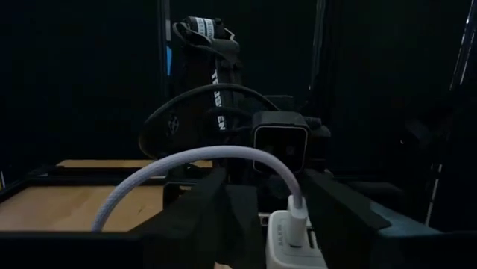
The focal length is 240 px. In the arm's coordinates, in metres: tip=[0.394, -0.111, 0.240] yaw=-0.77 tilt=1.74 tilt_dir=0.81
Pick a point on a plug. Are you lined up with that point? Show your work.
Plug: pixel (296, 205)
Where the gripper would land if lowered straight down: below the picture
Offset right in the picture ≈ 0.016 m
Offset up in the picture ≈ -0.005 m (as if seen from straight overhead; perspective puts the point's pixel above the landing spot)
Picture right, in the arm's axes = (cos(yaw), sin(yaw)) = (cos(-0.77), sin(-0.77)) = (0.718, -0.696)
Picture up, in the arm's axes = (-sin(yaw), cos(yaw)) = (0.696, 0.718)
Move = offset right × picture right + offset up × picture up = 0.016 × (0.718, -0.696) + (-0.005) × (0.696, 0.718) = (0.008, -0.015) m
Goal = tip + move = (0.394, -0.111) + (0.008, -0.015) = (0.402, -0.126) m
Length of the move = √(0.008² + (-0.015)²) = 0.017 m
Lined up (within 0.02 m)? 0.017 < 0.02, so yes
